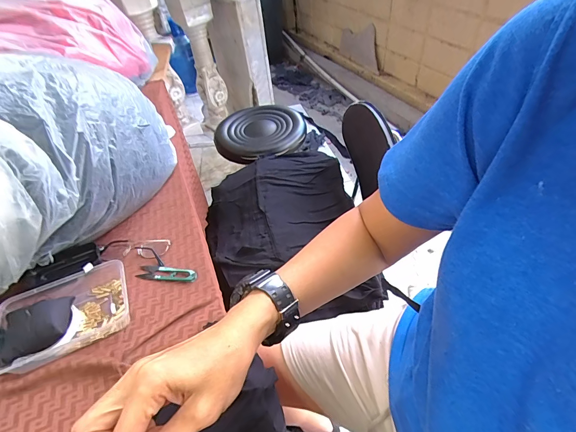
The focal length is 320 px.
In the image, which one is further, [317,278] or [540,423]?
[317,278]

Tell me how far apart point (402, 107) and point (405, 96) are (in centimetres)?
14.3

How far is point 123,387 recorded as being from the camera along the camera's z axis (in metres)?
0.24

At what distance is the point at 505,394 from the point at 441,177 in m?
0.18

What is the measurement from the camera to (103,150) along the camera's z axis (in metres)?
0.51

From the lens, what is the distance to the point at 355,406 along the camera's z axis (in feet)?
1.55

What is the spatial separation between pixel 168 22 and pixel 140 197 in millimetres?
2303

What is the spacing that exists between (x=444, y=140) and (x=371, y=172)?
47.2 cm

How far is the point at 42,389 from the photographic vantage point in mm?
416

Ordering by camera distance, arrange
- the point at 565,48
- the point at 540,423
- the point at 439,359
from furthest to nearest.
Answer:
the point at 439,359, the point at 540,423, the point at 565,48

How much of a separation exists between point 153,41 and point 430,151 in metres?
1.27

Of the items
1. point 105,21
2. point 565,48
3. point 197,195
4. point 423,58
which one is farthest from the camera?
point 423,58

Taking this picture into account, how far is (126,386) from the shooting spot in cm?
23.7

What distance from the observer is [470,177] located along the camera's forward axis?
0.831ft

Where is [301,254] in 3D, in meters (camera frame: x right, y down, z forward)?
(0.015, 0.042, 0.361)

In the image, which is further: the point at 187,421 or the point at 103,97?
the point at 103,97

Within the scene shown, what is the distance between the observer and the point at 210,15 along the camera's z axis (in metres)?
1.45

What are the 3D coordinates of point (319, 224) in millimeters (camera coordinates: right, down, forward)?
(68, 18, 687)

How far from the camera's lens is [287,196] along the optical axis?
744 millimetres

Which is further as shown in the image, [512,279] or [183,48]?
[183,48]

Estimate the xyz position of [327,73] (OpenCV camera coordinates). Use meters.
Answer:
(0.283, -1.014, 2.307)

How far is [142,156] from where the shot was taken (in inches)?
23.86

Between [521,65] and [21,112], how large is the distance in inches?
21.67
